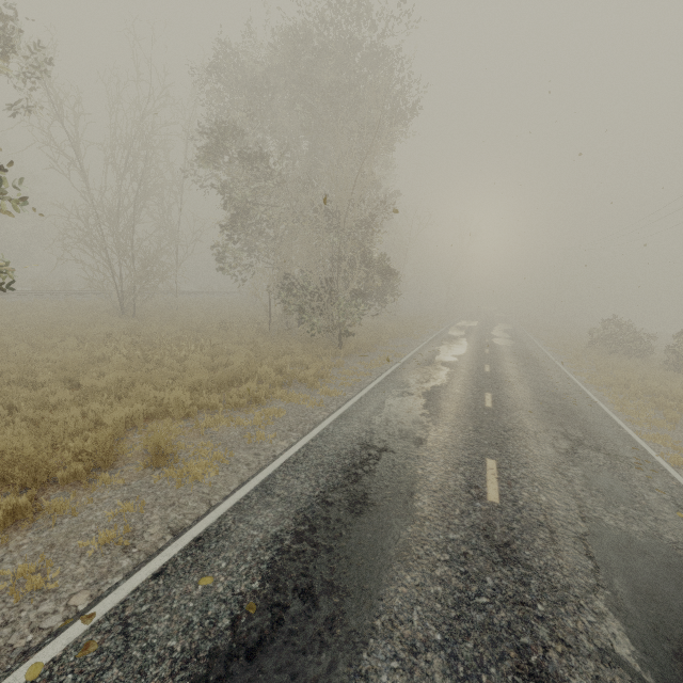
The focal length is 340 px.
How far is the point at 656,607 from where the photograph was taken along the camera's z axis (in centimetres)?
379

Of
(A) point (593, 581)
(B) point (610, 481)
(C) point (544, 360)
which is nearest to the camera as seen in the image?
(A) point (593, 581)

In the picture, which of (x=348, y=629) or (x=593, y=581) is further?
(x=593, y=581)

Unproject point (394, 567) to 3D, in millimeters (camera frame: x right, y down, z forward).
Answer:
(618, 2641, 3996)

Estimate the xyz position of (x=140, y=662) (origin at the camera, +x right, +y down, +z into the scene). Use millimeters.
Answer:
(-1694, 2700, 2875)

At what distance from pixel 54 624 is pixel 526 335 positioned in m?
33.8

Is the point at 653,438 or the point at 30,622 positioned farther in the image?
the point at 653,438

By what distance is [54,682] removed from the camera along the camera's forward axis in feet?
8.90

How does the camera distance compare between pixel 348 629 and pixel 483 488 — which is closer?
pixel 348 629

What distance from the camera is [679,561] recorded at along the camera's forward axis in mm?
4551

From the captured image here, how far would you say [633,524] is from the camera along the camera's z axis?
5.23 m

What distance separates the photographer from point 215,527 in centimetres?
450

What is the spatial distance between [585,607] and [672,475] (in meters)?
5.43

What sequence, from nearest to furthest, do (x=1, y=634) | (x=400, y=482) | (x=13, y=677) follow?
(x=13, y=677) < (x=1, y=634) < (x=400, y=482)

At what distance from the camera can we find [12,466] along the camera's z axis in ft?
16.5

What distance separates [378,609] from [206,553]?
2081mm

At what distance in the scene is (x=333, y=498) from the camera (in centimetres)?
521

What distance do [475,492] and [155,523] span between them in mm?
4861

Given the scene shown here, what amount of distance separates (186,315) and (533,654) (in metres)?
24.8

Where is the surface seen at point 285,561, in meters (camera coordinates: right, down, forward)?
(-0.65, 2.57, 3.99)

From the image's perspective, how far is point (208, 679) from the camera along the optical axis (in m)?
2.78

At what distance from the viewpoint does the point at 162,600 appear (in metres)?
3.45
